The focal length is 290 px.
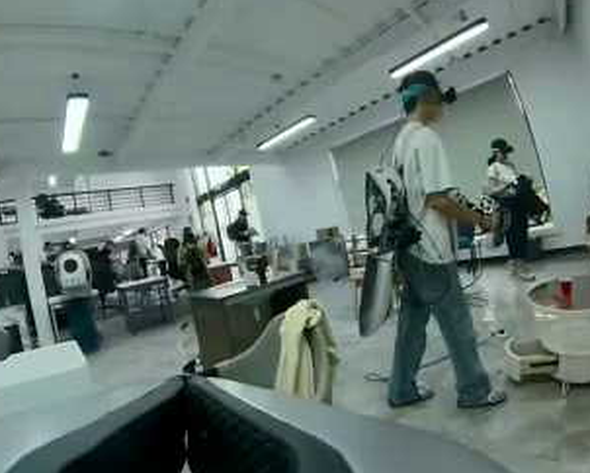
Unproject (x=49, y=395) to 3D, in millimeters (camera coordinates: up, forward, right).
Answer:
(-875, 1069, -1212)

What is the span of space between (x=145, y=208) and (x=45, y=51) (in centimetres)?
326.9

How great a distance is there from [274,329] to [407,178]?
901 millimetres

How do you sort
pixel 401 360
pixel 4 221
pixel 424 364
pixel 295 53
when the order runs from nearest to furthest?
1. pixel 401 360
2. pixel 424 364
3. pixel 295 53
4. pixel 4 221

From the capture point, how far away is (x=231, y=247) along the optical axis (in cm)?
528.8

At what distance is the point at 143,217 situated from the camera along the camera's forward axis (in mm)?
4509

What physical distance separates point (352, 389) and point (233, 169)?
4.190 m

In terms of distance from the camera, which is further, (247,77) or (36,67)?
(247,77)

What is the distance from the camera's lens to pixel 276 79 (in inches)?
133.23

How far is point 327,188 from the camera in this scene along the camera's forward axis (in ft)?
17.957

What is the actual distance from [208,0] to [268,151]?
11.452ft

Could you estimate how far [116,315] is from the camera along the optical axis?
13.759ft

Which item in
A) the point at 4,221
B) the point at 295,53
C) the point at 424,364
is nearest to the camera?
the point at 424,364

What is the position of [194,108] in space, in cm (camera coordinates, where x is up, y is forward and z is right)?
(164.4, 342.0, -118.7)

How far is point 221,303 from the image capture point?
1762 mm

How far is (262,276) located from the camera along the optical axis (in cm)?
202.6

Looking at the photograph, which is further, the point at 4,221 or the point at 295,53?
the point at 4,221

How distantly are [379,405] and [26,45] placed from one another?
345.4 centimetres

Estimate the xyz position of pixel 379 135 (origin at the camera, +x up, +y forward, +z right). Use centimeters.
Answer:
(169.0, 517.7, 150.5)

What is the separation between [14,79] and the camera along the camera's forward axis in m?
1.577

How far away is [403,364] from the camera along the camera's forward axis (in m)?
1.592

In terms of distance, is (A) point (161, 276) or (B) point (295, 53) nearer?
(B) point (295, 53)

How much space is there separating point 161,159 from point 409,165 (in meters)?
3.925
